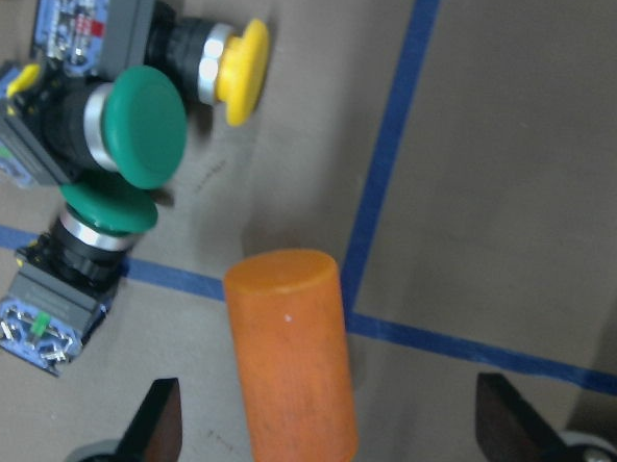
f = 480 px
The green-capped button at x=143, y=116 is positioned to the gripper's left.
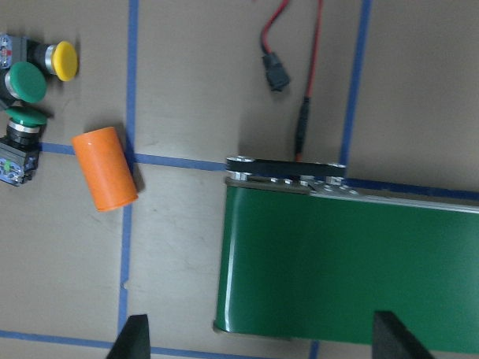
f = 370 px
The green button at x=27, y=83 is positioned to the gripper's left.
